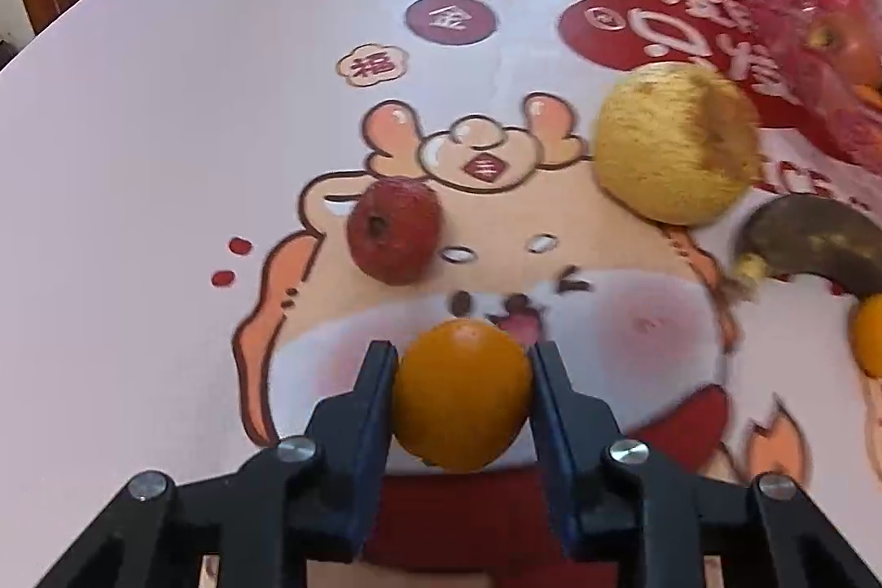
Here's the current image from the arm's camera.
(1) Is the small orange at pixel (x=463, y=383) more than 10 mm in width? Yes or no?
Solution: yes
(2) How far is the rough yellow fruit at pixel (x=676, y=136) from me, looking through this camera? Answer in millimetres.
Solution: 158 mm
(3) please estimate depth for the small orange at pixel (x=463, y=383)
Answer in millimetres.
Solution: 96 mm
